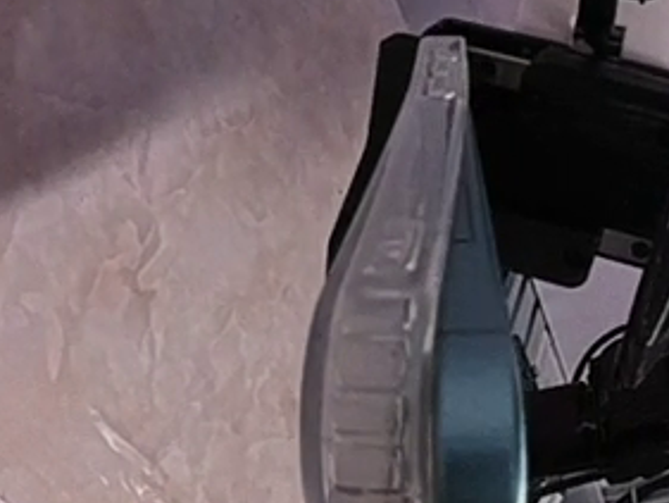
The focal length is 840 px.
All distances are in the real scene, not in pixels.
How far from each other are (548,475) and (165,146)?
0.355m

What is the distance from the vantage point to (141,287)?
292 millimetres

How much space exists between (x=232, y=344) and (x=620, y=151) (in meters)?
0.174

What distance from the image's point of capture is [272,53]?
0.419 m

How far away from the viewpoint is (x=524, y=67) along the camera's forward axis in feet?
0.758

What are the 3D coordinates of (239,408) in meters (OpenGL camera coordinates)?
(-0.038, -0.062, -0.328)

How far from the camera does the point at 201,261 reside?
32.9 centimetres

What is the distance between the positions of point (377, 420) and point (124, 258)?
0.728 feet

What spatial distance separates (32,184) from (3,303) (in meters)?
0.041

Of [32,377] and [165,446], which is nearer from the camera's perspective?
[32,377]

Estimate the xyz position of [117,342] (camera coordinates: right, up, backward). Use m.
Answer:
(-0.072, -0.031, -0.276)

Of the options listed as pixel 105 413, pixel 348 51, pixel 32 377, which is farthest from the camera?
pixel 348 51

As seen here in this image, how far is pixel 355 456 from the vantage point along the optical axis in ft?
0.264

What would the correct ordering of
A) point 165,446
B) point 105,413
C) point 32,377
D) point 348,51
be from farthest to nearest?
point 348,51 → point 165,446 → point 105,413 → point 32,377

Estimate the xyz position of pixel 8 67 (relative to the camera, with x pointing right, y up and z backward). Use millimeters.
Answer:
(-106, 57, -254)

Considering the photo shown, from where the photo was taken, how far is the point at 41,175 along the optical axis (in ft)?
0.852

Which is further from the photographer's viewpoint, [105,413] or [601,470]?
[601,470]

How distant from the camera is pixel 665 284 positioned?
189 millimetres

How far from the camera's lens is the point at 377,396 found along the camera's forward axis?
80 millimetres

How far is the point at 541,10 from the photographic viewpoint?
0.770 ft

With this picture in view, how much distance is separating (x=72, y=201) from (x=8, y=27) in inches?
2.40

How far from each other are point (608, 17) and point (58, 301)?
186mm

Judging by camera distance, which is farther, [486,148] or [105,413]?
[105,413]
